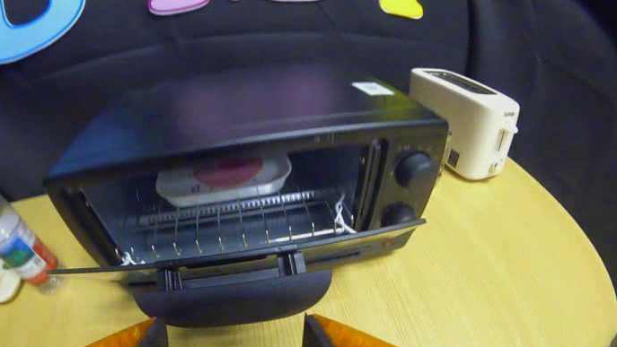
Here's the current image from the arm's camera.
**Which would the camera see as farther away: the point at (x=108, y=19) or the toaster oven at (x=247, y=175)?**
the point at (x=108, y=19)

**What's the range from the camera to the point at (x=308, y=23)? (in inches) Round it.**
22in

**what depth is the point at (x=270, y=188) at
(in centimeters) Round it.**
32cm

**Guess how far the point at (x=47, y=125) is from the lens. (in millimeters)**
434mm

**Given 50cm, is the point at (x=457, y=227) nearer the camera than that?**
yes

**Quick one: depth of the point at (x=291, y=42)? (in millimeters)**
578mm

